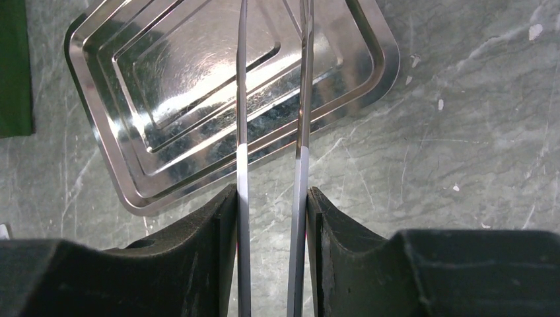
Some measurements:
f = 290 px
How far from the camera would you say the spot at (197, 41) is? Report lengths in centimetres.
~30.2 centimetres

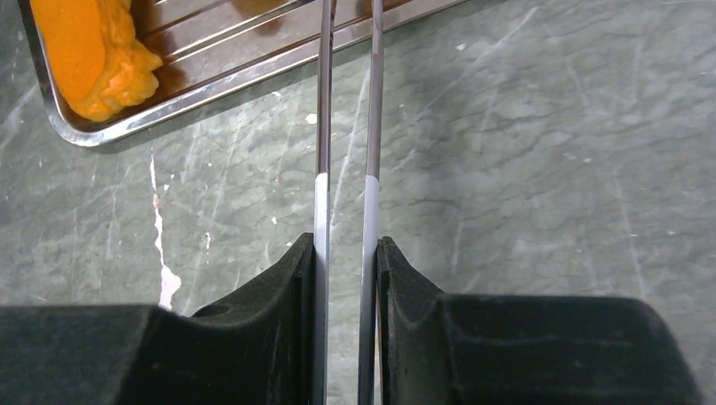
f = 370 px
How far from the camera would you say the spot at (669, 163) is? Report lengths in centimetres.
~19.3 centimetres

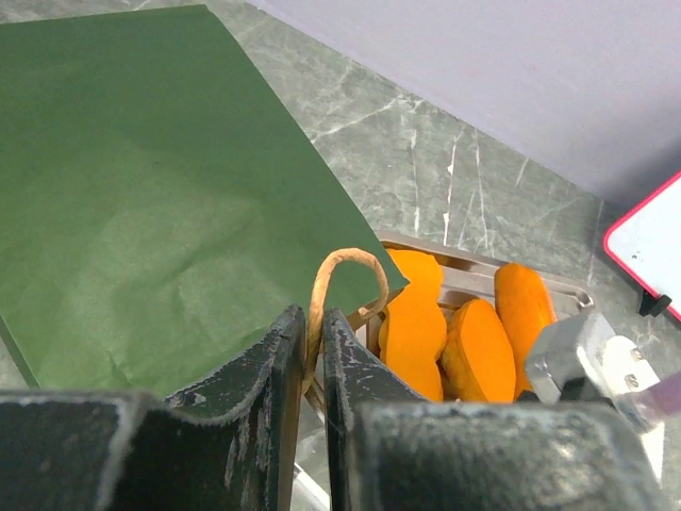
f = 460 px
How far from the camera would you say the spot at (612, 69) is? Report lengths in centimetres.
~53.2 centimetres

